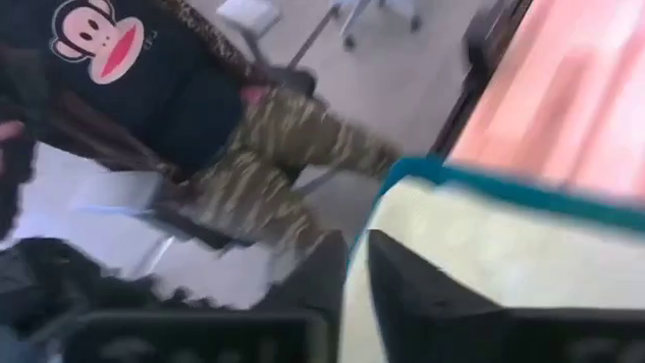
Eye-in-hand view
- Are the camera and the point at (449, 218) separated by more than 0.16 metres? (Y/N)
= Y
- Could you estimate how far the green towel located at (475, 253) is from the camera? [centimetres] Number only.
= 20.4
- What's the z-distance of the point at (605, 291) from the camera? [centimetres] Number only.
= 16.3
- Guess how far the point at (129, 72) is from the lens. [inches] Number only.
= 23.7
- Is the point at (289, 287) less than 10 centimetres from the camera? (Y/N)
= Y
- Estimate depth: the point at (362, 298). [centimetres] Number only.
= 21.6
